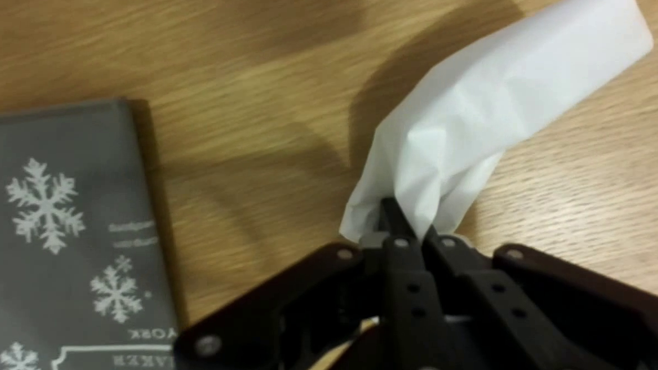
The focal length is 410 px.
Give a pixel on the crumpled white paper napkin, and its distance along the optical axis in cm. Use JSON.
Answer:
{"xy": [466, 111], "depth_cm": 13.0}

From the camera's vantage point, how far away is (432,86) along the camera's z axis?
13.3cm

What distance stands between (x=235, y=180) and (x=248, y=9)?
0.231ft

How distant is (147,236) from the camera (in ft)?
0.537

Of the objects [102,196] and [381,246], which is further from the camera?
[102,196]

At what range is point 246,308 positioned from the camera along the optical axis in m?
0.097

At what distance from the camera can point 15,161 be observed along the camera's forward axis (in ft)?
0.544

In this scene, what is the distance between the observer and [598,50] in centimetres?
12.9

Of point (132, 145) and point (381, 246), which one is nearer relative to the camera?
point (381, 246)

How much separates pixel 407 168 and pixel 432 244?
0.085ft

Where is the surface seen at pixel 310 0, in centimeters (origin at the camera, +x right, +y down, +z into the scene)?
(-0.7, -7.3, 16.1)

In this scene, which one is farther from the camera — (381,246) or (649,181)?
(649,181)

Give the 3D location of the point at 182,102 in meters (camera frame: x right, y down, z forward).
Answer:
(-0.062, -0.035, 0.172)

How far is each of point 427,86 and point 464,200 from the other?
0.151 feet

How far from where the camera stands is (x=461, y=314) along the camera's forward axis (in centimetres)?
10.5

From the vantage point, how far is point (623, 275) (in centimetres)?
17.2

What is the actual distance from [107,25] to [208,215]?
0.090 m

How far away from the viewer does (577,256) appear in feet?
0.567
